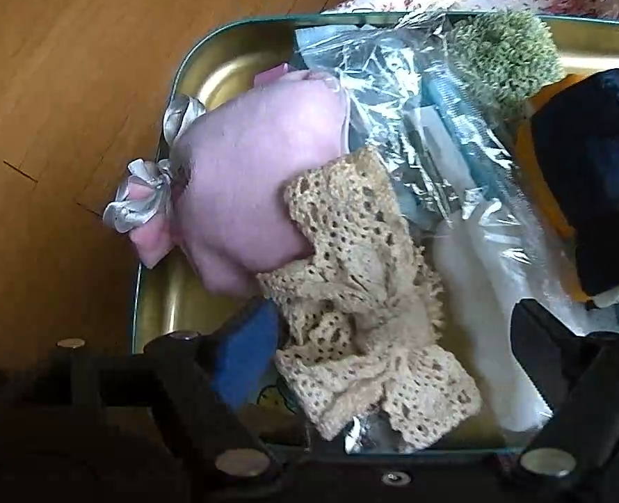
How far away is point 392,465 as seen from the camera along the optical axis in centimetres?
6.4

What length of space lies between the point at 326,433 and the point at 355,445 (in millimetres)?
14

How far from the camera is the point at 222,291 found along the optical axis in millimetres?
193

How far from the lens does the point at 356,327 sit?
0.164m

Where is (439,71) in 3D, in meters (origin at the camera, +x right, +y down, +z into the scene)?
(0.053, -0.074, 0.200)

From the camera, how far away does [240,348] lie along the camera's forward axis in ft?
0.399

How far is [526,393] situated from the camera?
15.9 cm

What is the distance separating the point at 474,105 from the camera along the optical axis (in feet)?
0.646

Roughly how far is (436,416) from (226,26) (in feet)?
0.656

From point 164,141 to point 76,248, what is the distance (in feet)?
1.627

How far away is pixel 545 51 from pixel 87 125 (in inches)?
26.23

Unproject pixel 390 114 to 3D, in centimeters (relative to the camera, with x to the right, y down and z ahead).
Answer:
(3.1, -5.3, 19.6)

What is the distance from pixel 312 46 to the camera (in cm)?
20.7

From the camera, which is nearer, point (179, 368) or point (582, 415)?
point (582, 415)

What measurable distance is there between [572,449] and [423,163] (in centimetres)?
14.2

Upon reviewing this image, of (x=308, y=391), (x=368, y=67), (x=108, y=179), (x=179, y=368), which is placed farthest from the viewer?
(x=108, y=179)

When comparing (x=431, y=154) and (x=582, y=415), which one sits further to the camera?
(x=431, y=154)

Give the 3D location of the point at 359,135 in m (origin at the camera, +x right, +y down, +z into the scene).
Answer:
(0.019, -0.045, 0.198)

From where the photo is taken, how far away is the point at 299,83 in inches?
7.18

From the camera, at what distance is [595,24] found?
0.210m

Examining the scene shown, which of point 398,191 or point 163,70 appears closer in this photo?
point 398,191

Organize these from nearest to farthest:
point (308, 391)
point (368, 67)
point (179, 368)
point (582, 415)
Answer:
point (582, 415)
point (179, 368)
point (308, 391)
point (368, 67)

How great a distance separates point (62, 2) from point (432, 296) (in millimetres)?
894
